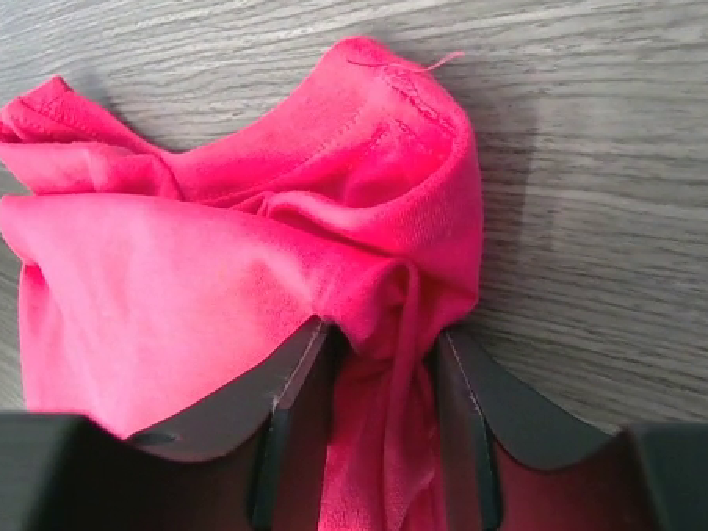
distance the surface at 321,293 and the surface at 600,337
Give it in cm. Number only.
6.0

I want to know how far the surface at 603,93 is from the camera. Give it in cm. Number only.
11.9

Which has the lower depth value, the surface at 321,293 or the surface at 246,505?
surface at 246,505

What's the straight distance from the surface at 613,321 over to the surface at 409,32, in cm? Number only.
8.5

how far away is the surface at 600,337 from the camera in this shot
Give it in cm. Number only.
12.5

